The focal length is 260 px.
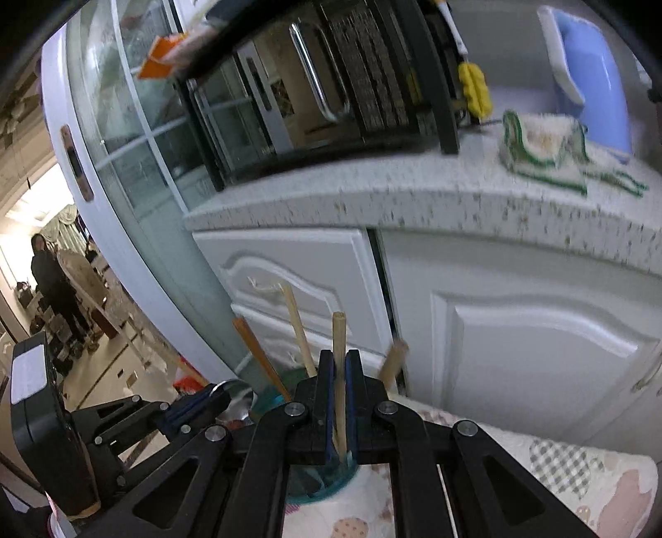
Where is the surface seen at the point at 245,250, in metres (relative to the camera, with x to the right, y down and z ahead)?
(-0.153, -0.074, 0.418)

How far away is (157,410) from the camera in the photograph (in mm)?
139

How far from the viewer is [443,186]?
0.175 metres

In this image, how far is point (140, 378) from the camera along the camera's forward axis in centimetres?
135.3

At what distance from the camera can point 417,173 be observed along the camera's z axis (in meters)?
0.213

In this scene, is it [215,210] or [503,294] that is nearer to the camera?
[503,294]

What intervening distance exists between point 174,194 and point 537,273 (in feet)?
2.305

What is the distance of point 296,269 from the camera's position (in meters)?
0.363

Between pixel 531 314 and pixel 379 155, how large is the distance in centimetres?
27.7

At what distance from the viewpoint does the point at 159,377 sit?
52.45 inches

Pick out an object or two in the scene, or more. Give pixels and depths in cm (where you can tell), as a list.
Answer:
- upright chopstick (339, 331)
- person (50, 282)
- cup (323, 480): 17.0 cm
- speckled countertop (414, 195): 19.1 cm

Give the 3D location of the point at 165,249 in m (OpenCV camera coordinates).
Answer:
(-0.420, -0.110, 0.528)

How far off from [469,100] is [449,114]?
19.0cm

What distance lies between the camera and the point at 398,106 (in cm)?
22.7

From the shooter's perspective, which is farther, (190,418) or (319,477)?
(319,477)

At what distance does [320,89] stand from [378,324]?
12.60 inches

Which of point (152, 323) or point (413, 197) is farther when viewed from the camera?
point (152, 323)

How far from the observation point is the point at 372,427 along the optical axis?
0.074m
